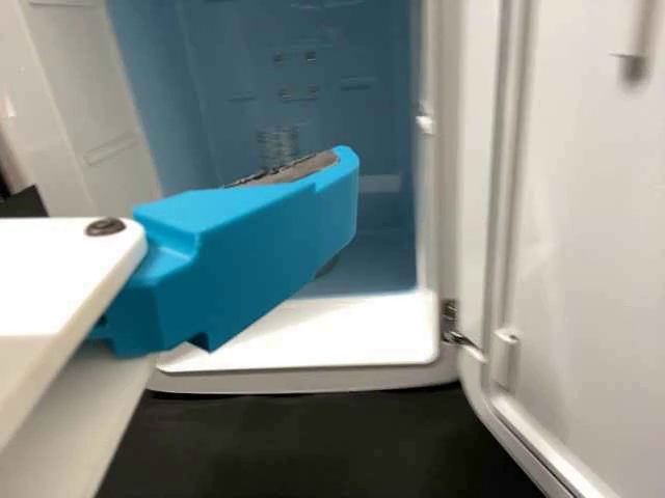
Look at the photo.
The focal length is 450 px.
### Judge whether point (367, 312) lies more than 0.19 metres away from the camera. Yes or no?
yes

### Compute the depth of point (511, 93) in camera coordinates. No need to be exact.
about 0.20 metres

### Identify whichever of point (442, 146) and point (344, 47) lies farther from the camera.
point (344, 47)

